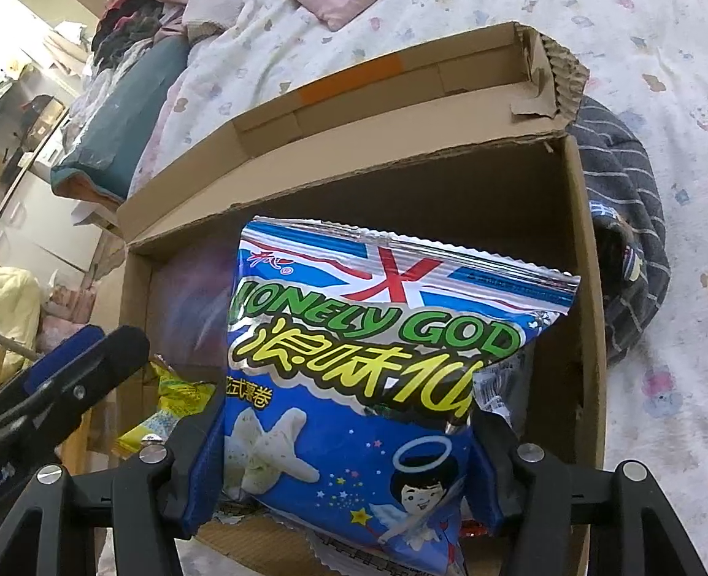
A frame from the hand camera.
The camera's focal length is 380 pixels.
Operator: Work out how far the spot at (41, 291) is from the camera's viewpoint. Tell me briefly.
Robot: Estimated at 165.7 cm.
Operator: What depth does the camera see the spot at (246, 123) at? Tell me briefly.
Robot: The spot at (246, 123) sits about 34.5 cm away.
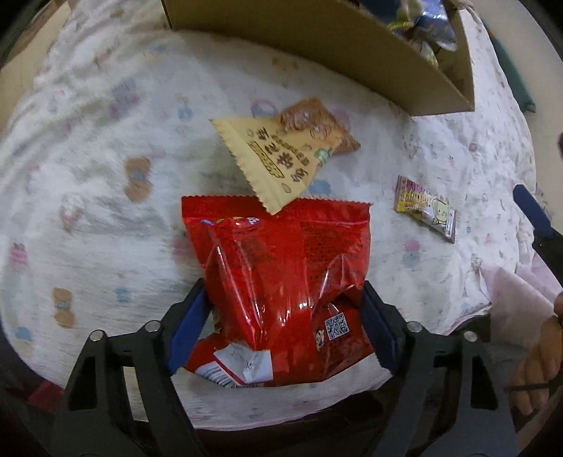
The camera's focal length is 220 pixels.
Operator: Work out how far the spot at (285, 207) is from the camera's viewpoint. Tell me briefly.
Robot: Estimated at 10.8 cm.
Operator: What depth does the camera see the spot at (182, 52) at? Tell me briefly.
Robot: The spot at (182, 52) sits about 11.3 cm away.
